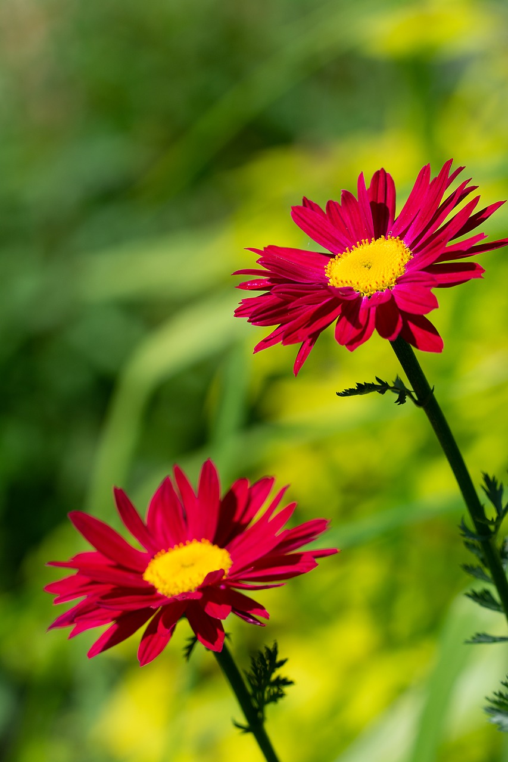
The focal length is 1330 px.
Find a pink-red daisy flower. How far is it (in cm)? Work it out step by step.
Location: (184, 563)
Edge pixels: (54, 602), (324, 520)
Size in pixels = √((324 - 54)² + (602 - 520)²) = 282 px
True size ≈ 6.4 cm
Distance from the camera = focal length × true size / size in pixels = 1330 × 6.4 / 282 = 30.2 cm
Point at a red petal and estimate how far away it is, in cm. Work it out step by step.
Location: (208, 500)
Edge pixels: (208, 539), (209, 459)
Size in pixels = √((209 - 208)² + (539 - 459)²) = 80 px
True size ≈ 1.9 cm
Distance from the camera = focal length × true size / size in pixels = 1330 × 1.9 / 80 = 31.6 cm
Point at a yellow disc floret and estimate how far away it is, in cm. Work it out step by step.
Location: (185, 566)
Edge pixels: (145, 580), (227, 552)
Size in pixels = √((227 - 145)² + (580 - 552)²) = 87 px
True size ≈ 2.0 cm
Distance from the camera = focal length × true size / size in pixels = 1330 × 2.0 / 87 = 30.6 cm
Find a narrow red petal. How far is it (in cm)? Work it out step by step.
Location: (108, 541)
Edge pixels: (70, 513), (145, 568)
Size in pixels = √((145 - 70)² + (568 - 513)²) = 93 px
True size ≈ 2.1 cm
Distance from the camera = focal length × true size / size in pixels = 1330 × 2.1 / 93 = 30.0 cm
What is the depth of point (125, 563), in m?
0.310
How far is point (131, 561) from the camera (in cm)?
31.2
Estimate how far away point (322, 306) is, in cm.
27.8
